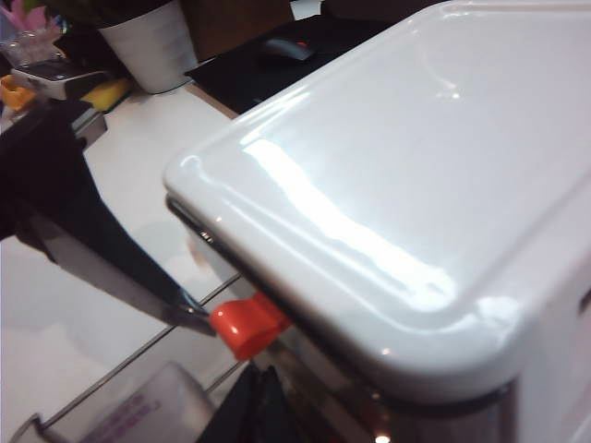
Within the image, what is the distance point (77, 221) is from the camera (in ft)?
0.452

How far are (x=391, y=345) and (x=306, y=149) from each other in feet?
0.256

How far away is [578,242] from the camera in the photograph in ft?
0.255

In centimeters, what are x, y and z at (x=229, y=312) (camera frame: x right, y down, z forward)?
(-2.0, 2.6, 11.7)

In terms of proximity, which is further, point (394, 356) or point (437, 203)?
point (437, 203)

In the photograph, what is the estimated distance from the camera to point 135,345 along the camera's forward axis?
314 millimetres

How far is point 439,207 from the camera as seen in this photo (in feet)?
0.313

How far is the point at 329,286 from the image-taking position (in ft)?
0.284

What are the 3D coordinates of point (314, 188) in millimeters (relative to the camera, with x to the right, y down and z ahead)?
(4, -9, 116)

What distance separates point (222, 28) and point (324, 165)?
0.823m

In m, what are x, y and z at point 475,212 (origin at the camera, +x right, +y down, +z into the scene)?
(0.037, -0.002, 0.090)

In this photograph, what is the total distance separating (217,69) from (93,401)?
1.906 ft

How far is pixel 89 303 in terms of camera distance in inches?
14.52

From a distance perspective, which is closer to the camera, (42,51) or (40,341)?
(40,341)

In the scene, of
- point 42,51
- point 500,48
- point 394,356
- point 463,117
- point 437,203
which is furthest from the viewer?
point 42,51

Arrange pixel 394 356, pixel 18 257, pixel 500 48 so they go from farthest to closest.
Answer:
pixel 18 257, pixel 500 48, pixel 394 356

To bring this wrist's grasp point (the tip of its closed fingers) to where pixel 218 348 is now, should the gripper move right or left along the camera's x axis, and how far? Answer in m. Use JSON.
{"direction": "left", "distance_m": 0.047}

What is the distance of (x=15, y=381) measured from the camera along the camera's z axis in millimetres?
321

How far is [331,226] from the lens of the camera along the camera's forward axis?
0.332 feet

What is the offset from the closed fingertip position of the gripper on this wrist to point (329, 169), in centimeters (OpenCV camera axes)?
(1.7, -5.2, 2.6)

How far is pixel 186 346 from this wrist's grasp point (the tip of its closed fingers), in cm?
21.9

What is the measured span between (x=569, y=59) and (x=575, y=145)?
52 millimetres

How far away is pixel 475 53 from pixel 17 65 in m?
1.238

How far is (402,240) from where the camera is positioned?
9.1 centimetres

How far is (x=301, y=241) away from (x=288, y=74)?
547 millimetres

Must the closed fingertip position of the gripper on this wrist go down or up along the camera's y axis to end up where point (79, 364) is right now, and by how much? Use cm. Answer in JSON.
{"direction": "down", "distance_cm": 7.1}

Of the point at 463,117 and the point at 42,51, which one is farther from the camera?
the point at 42,51
